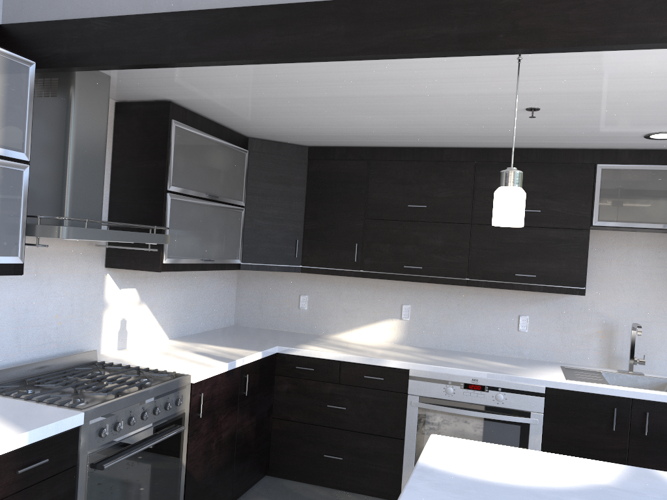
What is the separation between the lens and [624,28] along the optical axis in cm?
169

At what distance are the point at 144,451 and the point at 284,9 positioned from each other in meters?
1.89

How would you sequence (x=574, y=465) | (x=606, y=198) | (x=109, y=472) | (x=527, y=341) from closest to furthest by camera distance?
(x=574, y=465) < (x=109, y=472) < (x=606, y=198) < (x=527, y=341)

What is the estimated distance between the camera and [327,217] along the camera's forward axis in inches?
161

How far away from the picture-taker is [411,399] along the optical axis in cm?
353

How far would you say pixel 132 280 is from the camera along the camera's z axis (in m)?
3.41

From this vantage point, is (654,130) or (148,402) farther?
(654,130)

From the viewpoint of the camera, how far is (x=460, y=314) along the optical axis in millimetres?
4128

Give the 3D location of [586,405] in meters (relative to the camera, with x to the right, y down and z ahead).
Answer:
(1.43, 0.83, 3.26)

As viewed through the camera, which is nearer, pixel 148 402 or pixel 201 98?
pixel 148 402

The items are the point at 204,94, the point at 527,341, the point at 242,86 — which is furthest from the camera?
the point at 527,341

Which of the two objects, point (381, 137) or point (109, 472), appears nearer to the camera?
point (109, 472)

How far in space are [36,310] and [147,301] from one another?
34.0 inches

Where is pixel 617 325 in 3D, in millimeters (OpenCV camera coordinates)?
(1879, 442, 3817)

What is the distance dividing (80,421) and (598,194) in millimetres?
3093

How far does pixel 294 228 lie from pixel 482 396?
1704mm

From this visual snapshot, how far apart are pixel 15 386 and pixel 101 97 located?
1316 mm

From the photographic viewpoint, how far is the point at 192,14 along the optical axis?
2127mm

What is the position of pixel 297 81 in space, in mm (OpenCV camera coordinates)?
(-160, -789, 2562)

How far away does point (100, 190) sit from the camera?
2672 mm

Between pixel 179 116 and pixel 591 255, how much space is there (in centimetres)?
277

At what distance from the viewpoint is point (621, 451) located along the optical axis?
3200mm

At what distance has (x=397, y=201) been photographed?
12.9 feet
